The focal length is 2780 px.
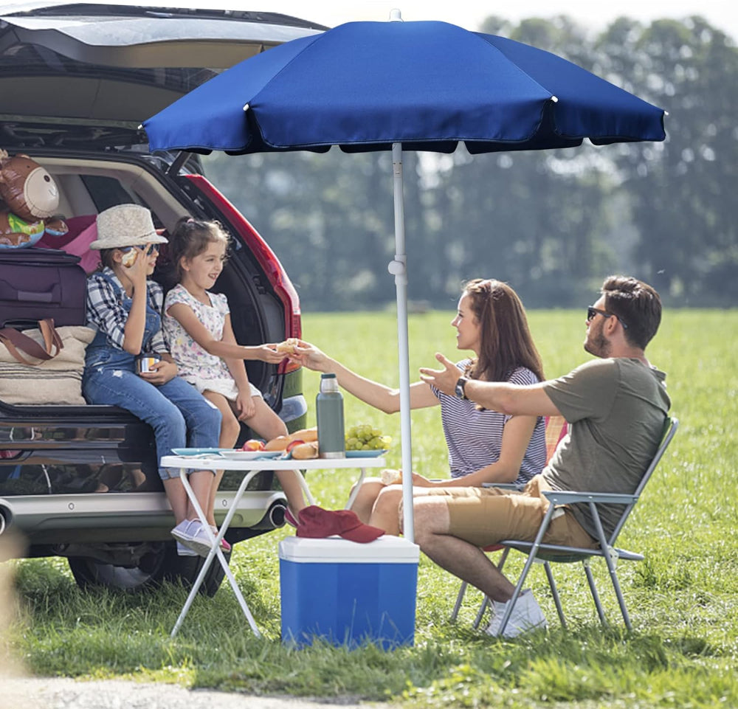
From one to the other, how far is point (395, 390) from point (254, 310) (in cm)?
65

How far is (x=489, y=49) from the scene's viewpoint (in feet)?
29.9

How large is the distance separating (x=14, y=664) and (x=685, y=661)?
6.78ft

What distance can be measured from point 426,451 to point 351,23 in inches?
475

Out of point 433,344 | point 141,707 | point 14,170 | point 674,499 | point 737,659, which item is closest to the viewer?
point 141,707

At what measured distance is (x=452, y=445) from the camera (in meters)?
10.9

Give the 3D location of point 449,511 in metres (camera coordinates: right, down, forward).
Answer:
(0.28, 0.55, 9.66)

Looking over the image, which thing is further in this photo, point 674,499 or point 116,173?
point 674,499

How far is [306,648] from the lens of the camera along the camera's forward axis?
870 centimetres

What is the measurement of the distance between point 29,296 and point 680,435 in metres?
13.2

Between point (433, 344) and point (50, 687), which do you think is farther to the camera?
point (433, 344)

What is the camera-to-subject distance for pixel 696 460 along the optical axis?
19.7 metres

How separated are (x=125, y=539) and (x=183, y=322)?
3.23 feet

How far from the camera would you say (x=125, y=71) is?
1063cm

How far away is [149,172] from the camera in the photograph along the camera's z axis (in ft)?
36.7

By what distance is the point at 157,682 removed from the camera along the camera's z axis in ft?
26.5

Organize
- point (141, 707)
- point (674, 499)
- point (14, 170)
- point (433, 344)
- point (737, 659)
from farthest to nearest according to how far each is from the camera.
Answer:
point (433, 344)
point (674, 499)
point (14, 170)
point (737, 659)
point (141, 707)

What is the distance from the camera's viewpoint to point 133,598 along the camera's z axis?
37.2 ft

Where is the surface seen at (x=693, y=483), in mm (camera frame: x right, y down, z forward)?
(2028, 808, 17359)

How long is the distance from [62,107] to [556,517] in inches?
109

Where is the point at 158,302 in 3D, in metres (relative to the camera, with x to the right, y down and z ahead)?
(-0.82, -0.20, 10.84)

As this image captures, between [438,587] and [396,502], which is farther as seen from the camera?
[438,587]

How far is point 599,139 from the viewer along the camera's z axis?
9680 millimetres
